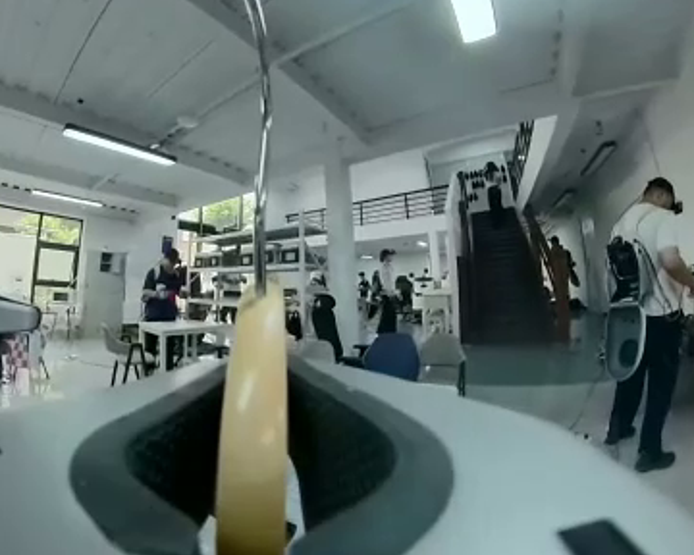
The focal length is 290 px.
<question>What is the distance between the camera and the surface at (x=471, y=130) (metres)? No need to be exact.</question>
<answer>2.61</answer>
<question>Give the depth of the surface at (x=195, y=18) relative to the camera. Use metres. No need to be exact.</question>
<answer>1.06</answer>
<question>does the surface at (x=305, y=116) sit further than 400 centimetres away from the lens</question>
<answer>No</answer>
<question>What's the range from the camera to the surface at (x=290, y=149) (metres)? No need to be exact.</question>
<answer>3.29</answer>
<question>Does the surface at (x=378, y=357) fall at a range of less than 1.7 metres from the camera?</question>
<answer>No</answer>
